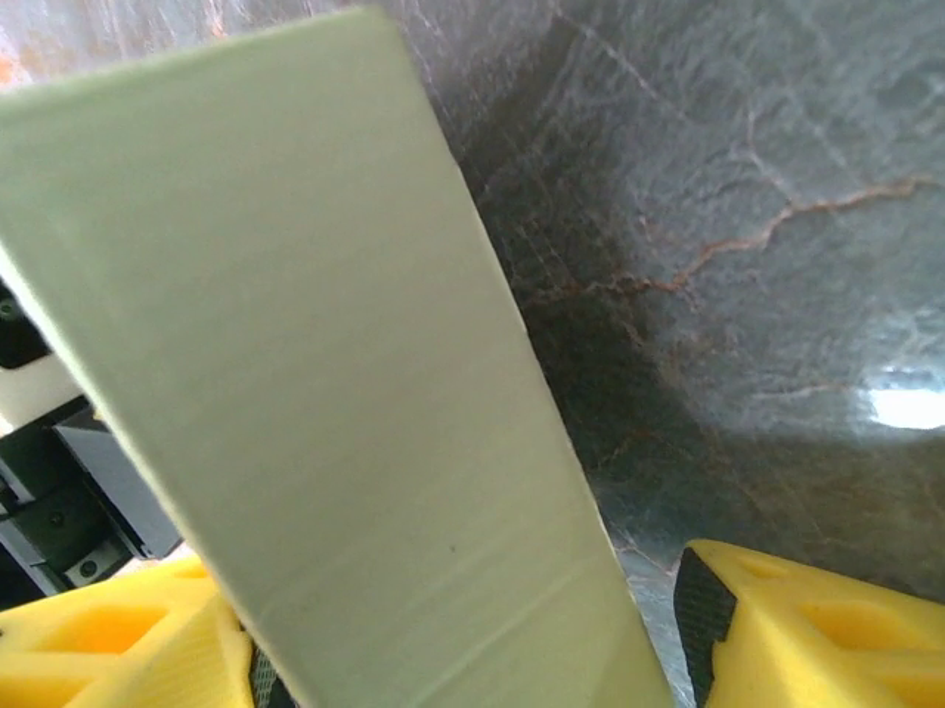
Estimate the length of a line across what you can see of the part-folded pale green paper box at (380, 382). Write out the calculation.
True size ≈ 4.4 cm
Endpoints: (146, 477), (521, 325)
Size in the image = √((521 − 146)² + (477 − 325)²) = 405 px
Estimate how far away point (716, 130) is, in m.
0.065
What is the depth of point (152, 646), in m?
0.060
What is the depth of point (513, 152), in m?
0.092
